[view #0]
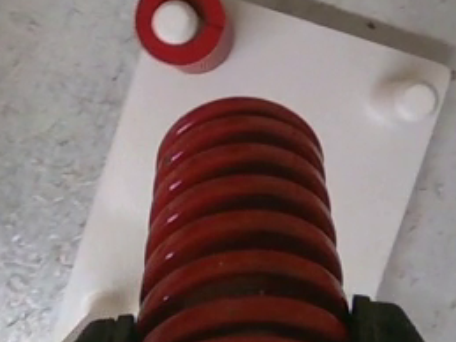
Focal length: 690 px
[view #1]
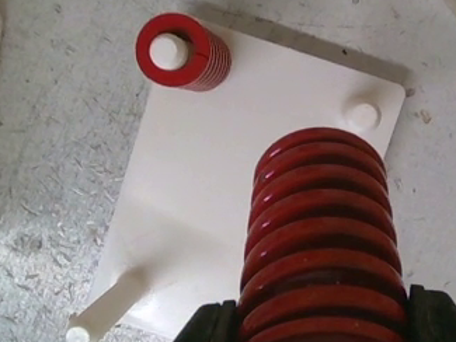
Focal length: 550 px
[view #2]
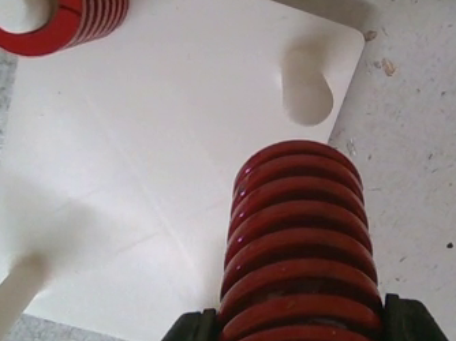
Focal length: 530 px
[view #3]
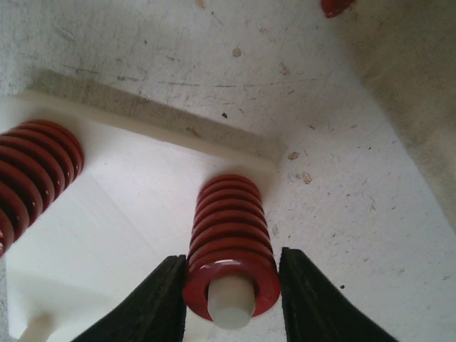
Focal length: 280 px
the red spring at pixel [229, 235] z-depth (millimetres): 87
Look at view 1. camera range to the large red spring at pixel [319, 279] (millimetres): 86
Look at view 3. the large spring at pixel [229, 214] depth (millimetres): 94
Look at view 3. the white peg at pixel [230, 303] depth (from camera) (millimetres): 73
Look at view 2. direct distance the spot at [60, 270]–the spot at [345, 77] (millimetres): 143
